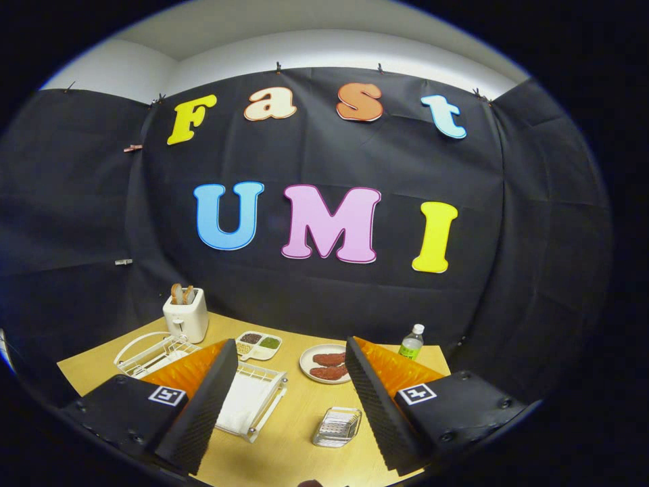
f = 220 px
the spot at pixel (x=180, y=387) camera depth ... 6 cm.
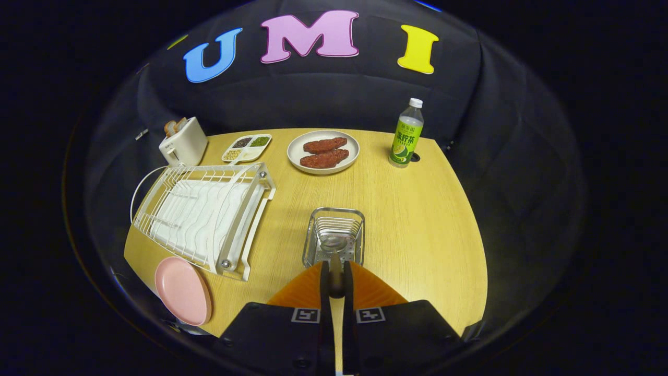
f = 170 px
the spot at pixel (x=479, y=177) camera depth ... 61 cm.
